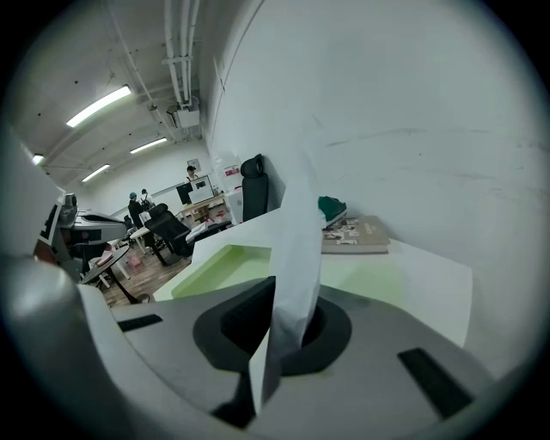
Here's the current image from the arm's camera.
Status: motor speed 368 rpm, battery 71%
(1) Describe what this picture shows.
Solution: A fisheye view from a gripper in an office or workshop, with a white sheet-like object upright in front, a table beside a white wall, and chairs and desks in the background.
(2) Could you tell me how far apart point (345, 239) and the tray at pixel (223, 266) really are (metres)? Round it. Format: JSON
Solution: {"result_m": 0.41}
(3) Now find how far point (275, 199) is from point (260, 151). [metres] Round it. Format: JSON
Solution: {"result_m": 0.43}
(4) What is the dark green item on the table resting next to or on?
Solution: It is resting by a flat, brownish box-like object.
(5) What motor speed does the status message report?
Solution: 368 rpm
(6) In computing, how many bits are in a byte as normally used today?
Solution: Eight
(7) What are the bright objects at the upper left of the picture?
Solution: Ceiling lights
